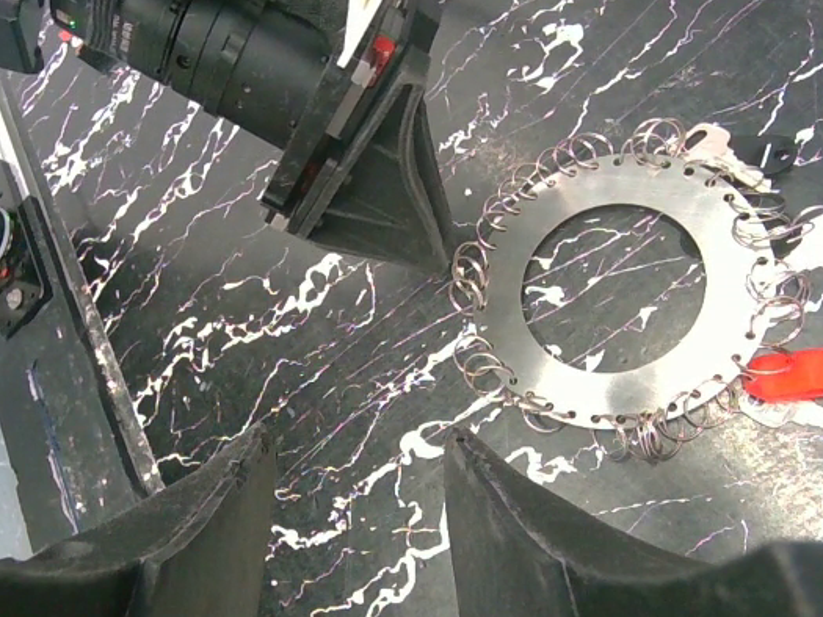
the red key at (814, 373) lateral side:
right
depth to the red key at (814, 373):
25.8 cm
